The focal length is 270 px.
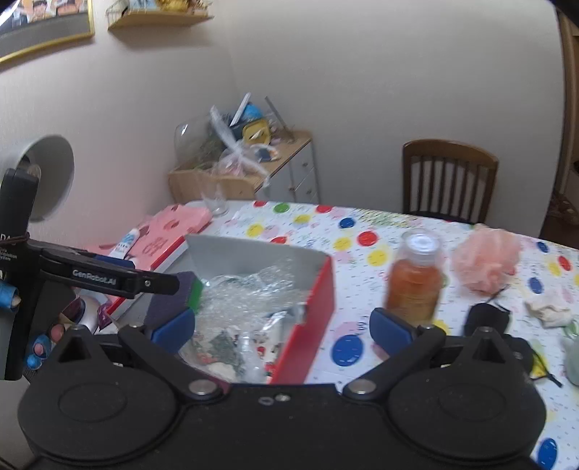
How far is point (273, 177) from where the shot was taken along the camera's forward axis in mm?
875

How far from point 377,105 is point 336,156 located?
1.055 ft

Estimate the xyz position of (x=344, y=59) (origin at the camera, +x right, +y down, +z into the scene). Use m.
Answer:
(0.253, -0.788, 0.916)

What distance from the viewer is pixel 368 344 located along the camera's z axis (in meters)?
0.347

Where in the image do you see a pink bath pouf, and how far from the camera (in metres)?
(486,262), 0.339 metres

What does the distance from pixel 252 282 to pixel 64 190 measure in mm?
359

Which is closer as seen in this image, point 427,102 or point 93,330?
point 93,330

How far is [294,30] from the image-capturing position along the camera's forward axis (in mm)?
897

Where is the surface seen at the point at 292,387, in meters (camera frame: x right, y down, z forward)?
(0.002, 0.036, 0.062)

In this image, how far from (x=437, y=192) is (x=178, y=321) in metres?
1.264

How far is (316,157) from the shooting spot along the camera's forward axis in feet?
4.116

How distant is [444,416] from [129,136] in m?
0.918

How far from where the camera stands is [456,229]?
1.675ft

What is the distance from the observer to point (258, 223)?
65.8 cm

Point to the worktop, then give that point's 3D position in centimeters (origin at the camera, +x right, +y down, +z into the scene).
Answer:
[361,260], at (14.5, 2.6, 49.2)

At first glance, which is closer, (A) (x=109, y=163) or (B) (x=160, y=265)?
(B) (x=160, y=265)

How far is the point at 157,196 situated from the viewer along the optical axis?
844mm

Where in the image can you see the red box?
[314, 289]

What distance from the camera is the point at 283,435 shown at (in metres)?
0.046

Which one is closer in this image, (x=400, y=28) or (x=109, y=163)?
(x=109, y=163)
